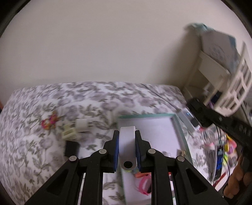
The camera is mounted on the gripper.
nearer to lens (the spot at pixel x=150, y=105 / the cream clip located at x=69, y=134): cream clip located at x=69, y=134
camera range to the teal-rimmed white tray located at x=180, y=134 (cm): 31
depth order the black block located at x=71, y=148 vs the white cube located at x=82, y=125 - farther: white cube
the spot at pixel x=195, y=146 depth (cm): 29
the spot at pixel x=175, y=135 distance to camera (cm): 32
